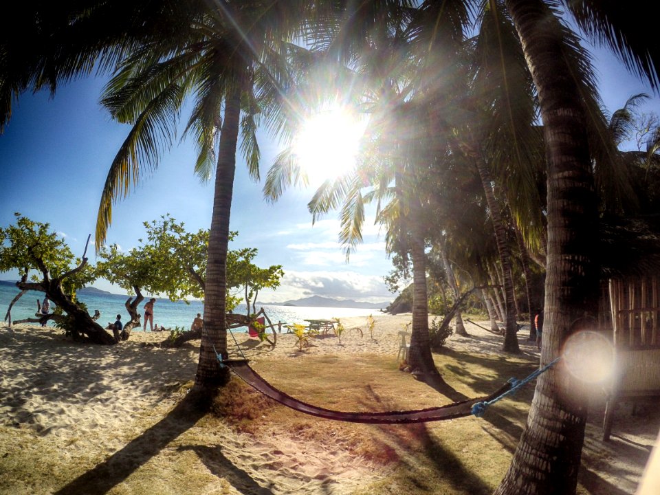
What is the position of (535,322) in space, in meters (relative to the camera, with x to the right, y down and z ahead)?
(8.91, 3.24, 13.55)

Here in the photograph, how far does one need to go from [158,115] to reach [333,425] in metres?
6.26

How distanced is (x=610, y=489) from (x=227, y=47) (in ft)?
21.8

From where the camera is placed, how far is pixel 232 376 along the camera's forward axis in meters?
5.38

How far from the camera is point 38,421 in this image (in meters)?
3.91

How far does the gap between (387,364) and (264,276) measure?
19.1ft

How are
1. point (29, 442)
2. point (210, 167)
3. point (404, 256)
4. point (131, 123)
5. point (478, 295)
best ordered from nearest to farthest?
point (29, 442)
point (131, 123)
point (210, 167)
point (404, 256)
point (478, 295)

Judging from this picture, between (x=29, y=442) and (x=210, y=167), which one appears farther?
(x=210, y=167)

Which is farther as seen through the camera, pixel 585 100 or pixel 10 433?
pixel 585 100

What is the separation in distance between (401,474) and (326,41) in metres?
6.33

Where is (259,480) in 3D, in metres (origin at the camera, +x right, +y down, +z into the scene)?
(-0.73, 2.42, 3.24)

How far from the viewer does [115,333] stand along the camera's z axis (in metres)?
9.52

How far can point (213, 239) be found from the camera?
5.26 m

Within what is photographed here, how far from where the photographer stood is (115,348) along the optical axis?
28.2ft

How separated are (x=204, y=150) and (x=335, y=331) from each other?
9483 mm

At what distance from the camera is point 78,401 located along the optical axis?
4.66 m

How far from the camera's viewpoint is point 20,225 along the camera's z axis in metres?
8.81

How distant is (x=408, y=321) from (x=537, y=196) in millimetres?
19642

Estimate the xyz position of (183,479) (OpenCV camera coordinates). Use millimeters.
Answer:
(-1443, 2281, 3066)

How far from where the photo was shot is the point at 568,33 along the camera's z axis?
14.9 ft

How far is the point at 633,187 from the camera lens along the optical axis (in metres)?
5.45

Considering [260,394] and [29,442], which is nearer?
[29,442]

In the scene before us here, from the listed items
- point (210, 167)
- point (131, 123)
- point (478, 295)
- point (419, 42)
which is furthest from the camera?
point (478, 295)
